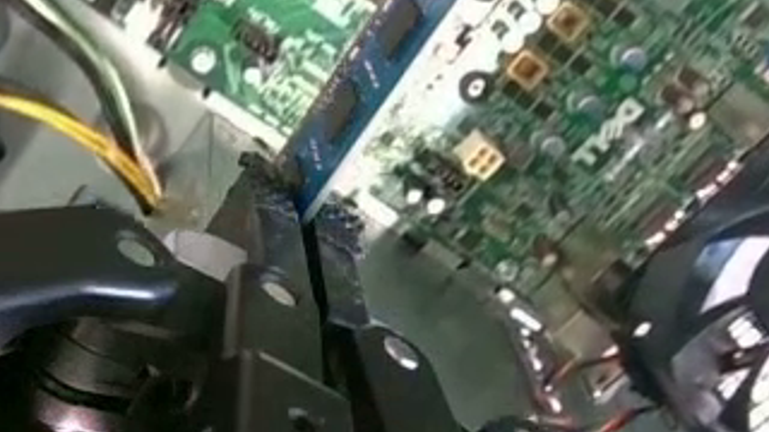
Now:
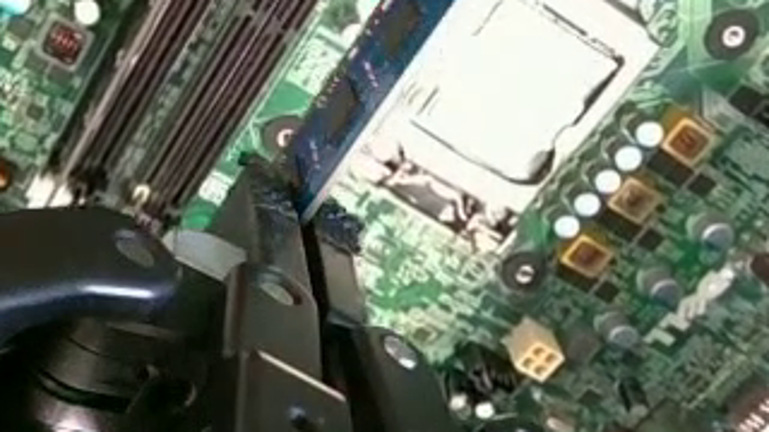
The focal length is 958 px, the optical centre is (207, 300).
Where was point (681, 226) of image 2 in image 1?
[606, 54]
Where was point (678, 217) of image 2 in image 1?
[604, 45]
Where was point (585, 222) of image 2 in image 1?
[527, 38]
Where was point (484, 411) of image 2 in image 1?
[434, 207]
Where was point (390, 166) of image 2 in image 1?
out of view
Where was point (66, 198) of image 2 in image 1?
out of view
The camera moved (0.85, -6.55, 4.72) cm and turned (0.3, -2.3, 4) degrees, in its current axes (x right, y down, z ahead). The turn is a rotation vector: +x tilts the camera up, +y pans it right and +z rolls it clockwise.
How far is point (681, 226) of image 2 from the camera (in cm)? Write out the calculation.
Same point in image 1: (606, 54)
Lens distortion: small
Corrected for the turn = (606, 54) rotated by (-0.3, 2.3, -4) degrees = (633, 26)
Parallax in y = 26 - 226 = -200 px
Pixels from centre = 26 - 300 = -274 px
Depth = (focal length · move down - pixels from centre · move ahead) / parallax = (958 · (-6.55) - (-274) · 4.72) / (-200) = (-6274.9 - (-1293.28)) / (-200) = -4981.62 / (-200) = 24.9 cm
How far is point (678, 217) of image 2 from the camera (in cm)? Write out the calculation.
Same point in image 1: (604, 45)
Lens distortion: small
Corrected for the turn = (604, 45) rotated by (-0.3, 2.3, -4) degrees = (630, 17)
Parallax in y = 17 - 217 = -200 px
Pixels from centre = 17 - 300 = -283 px
Depth = (focal length · move down - pixels from centre · move ahead) / parallax = (958 · (-6.55) - (-283) · 4.72) / (-200) = (-6274.9 - (-1335.76)) / (-200) = -4939.14 / (-200) = 24.7 cm
